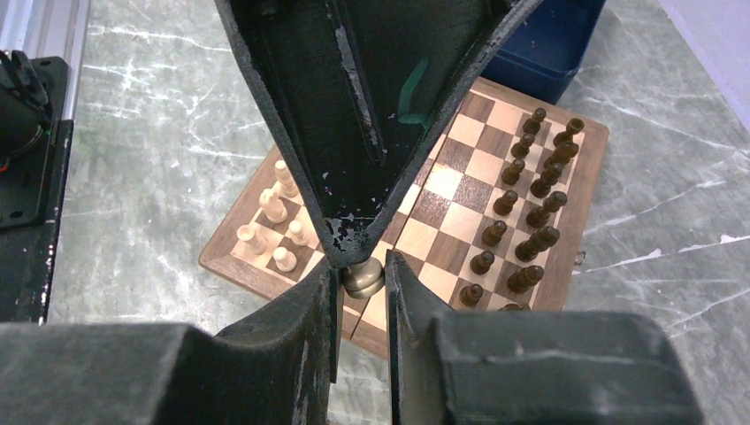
the square wooden chessboard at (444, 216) left or right of hand ... right
the square wooden chessboard forward offset from the fingertips along the tool axis ... 13.0 centimeters
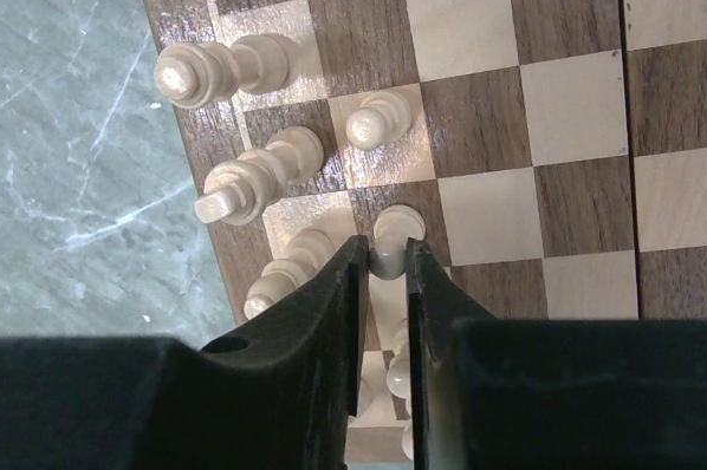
the square wooden chessboard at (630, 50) left or right of hand ... right
the square wooden chessboard forward offset from the fingertips along the tool axis ... 3.9 centimeters
